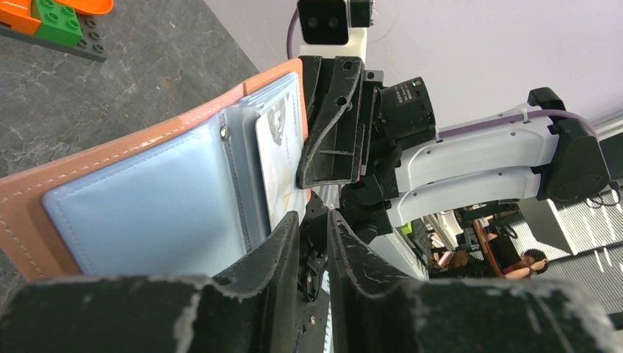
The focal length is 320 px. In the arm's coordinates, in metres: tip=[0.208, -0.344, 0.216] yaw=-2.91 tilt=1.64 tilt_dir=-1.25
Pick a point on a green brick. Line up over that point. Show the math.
Green brick: pixel (59, 29)
Spot straight below the gripper: (103, 327)
Gap right in the image ≈ -0.159 m
Gap up in the image ≈ 0.208 m
Image right, in the arm's axes = (cos(yaw), sin(yaw)) = (cos(-2.91), sin(-2.91)) = (-0.973, -0.230)
Image up, in the arm's axes = (-sin(yaw), cos(yaw)) = (0.230, -0.973)
Move = gap right * image right + gap up * image up = -0.159 * (-0.973, -0.230) + 0.208 * (0.230, -0.973) = (0.203, -0.166) m
Target = tip + move = (0.208, -0.344) + (0.203, -0.166) = (0.411, -0.510) m
Distance to move = sqrt(0.203^2 + (-0.166)^2) = 0.262 m
Lined up before the move (within 0.02 m)? 0.262 >= 0.02, so no
